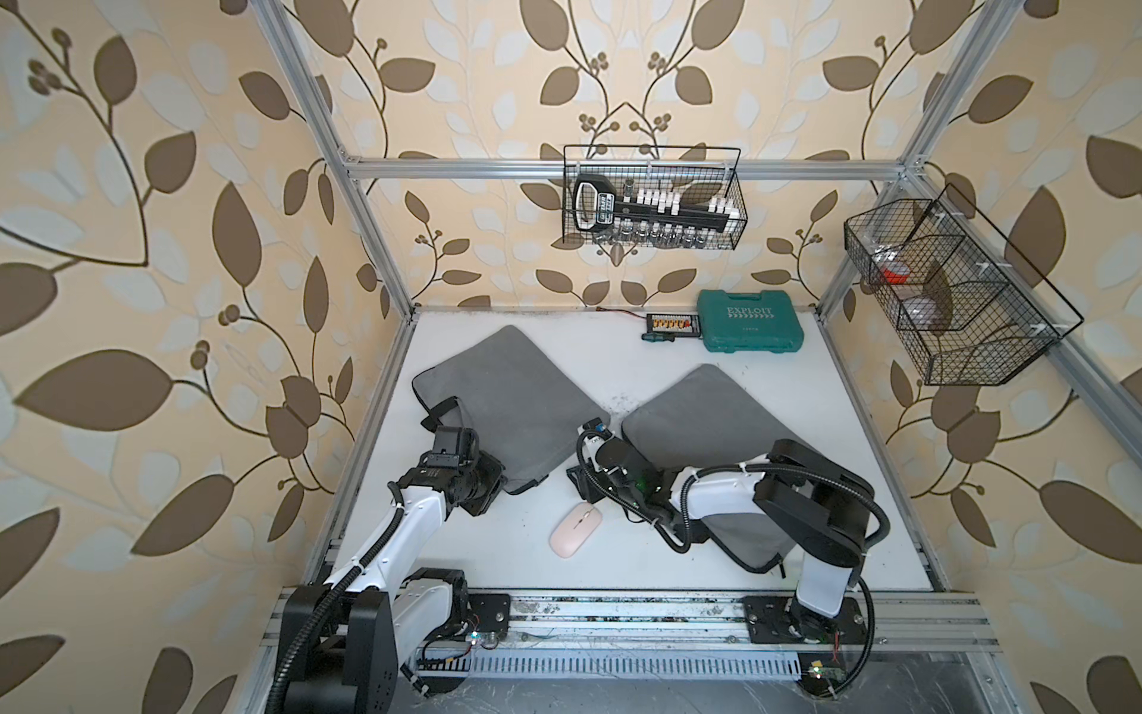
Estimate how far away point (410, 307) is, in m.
1.263
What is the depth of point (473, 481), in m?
0.738
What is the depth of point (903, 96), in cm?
84.2
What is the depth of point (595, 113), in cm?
86.9
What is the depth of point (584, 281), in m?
1.194
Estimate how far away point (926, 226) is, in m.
0.855
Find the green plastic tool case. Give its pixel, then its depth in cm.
(768, 322), 114.3 cm
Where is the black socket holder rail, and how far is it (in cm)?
(596, 207), 86.8 cm
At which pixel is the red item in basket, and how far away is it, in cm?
(894, 272), 82.1 cm
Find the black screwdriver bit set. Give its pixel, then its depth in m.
(660, 327), 1.174 m
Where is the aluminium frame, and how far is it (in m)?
(1126, 425), 0.535 m
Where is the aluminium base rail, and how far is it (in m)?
(567, 623), 0.763 m
